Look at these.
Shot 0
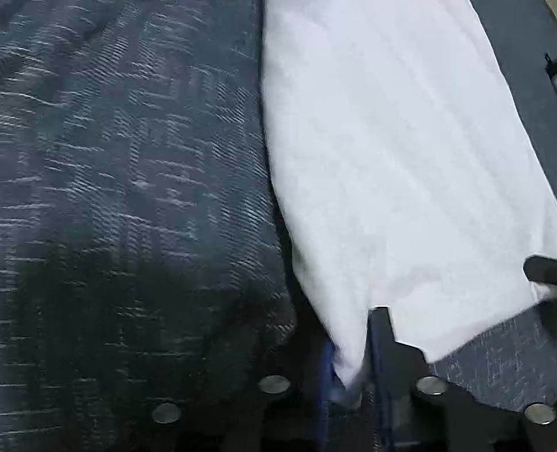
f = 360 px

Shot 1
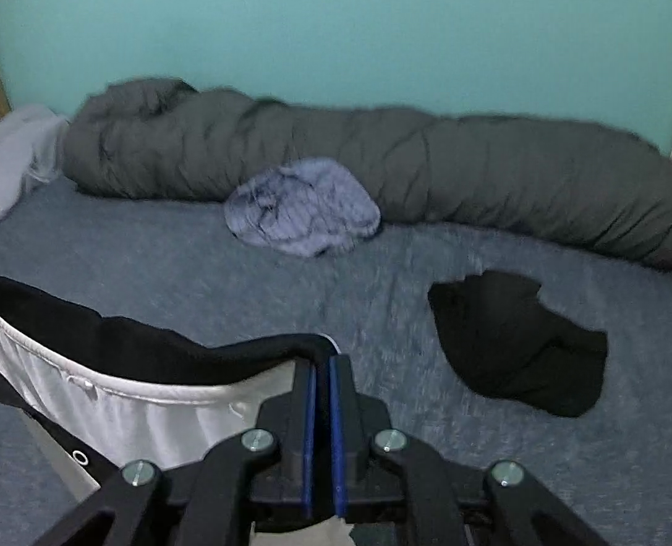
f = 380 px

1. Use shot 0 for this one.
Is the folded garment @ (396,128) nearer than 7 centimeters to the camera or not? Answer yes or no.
No.
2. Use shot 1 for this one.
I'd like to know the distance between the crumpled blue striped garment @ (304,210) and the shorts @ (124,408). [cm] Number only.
63.3
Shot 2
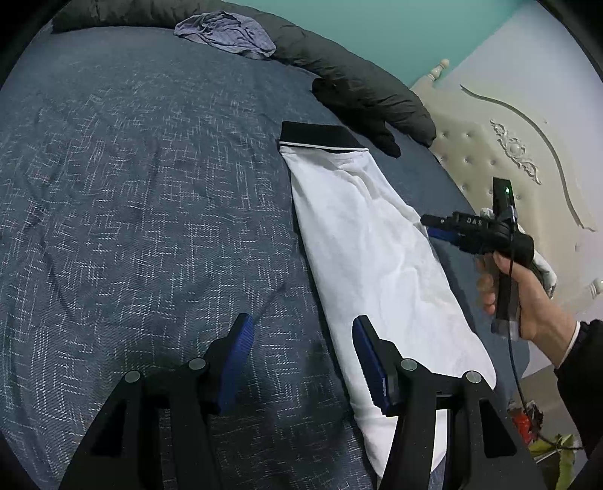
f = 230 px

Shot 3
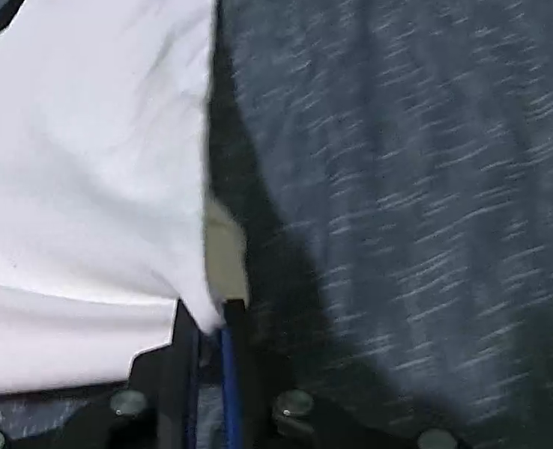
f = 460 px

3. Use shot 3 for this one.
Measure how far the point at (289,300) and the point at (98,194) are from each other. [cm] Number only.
9.7
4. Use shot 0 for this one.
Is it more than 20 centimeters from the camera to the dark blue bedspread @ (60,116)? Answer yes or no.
No.
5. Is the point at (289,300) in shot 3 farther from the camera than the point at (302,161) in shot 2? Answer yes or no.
No.
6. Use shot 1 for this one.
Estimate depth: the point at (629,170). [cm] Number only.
64.4
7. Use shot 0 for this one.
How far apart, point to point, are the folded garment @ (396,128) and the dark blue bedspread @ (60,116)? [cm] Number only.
13.8
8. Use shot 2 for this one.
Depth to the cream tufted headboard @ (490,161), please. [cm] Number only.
72.5
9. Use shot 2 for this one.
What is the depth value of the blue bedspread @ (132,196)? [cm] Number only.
13.5
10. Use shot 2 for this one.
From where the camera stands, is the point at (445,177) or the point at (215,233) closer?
point at (215,233)
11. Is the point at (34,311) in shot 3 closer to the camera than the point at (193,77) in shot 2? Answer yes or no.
Yes.
